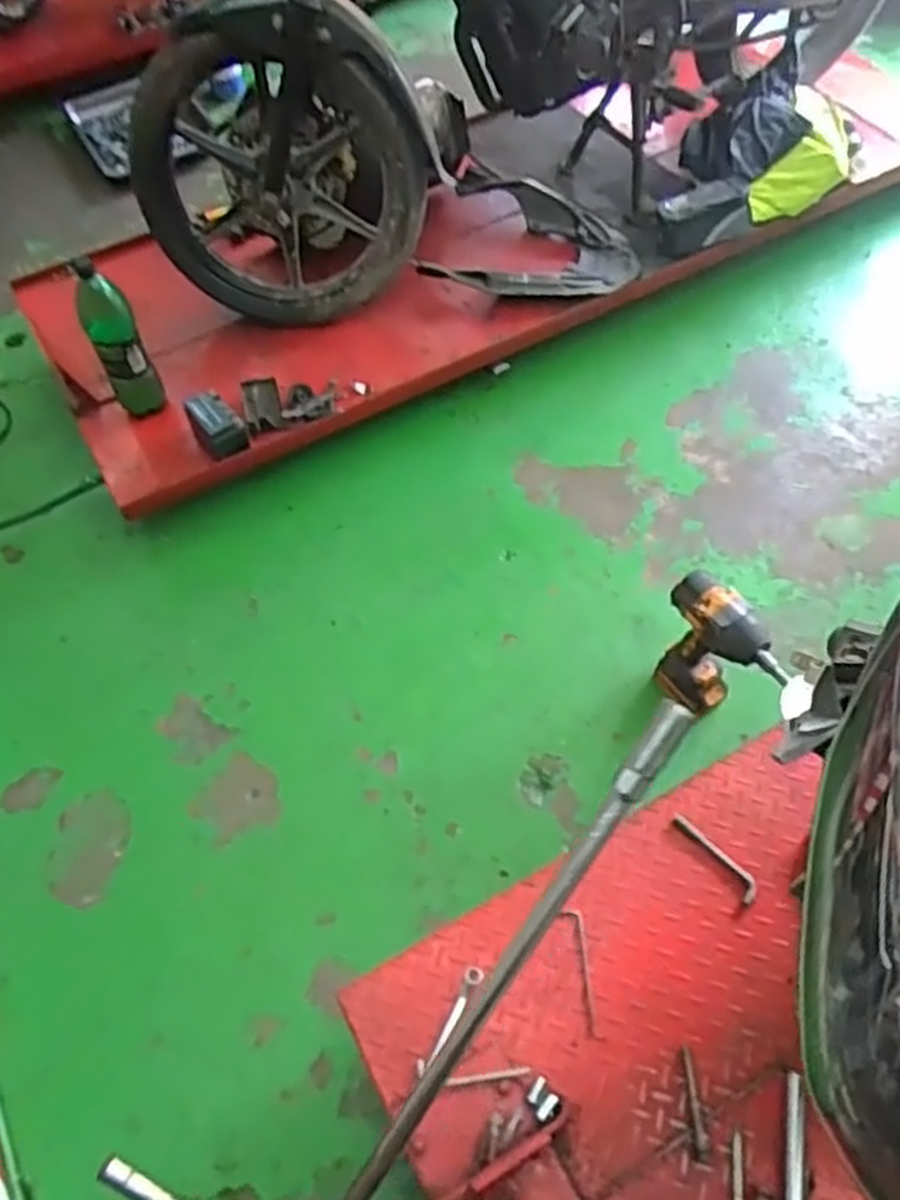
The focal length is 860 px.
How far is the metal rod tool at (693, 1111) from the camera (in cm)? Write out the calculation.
Opposite edges: (685, 1047), (703, 1162)
Actual size across the line of sight: about 14.2 cm
Apparent size = sqrt((703 - 685)^2 + (1162 - 1047)^2) = 116 px
Depth = focal length * actual size / apparent size = 860 * 14.2 / 116 = 105.3 cm
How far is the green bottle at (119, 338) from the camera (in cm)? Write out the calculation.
Opposite edges: (82, 258), (147, 416)
Actual size across the line of sight: about 31.1 cm
Apparent size = sqrt((147 - 82)^2 + (416 - 258)^2) = 171 px
Depth = focal length * actual size / apparent size = 860 * 31.1 / 171 = 156.4 cm
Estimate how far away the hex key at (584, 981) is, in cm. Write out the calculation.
Opposite edges: (567, 909), (595, 1035)
Actual size across the line of sight: about 16.9 cm
Apparent size = sqrt((595 - 567)^2 + (1035 - 909)^2) = 129 px
Depth = focal length * actual size / apparent size = 860 * 16.9 / 129 = 112.7 cm
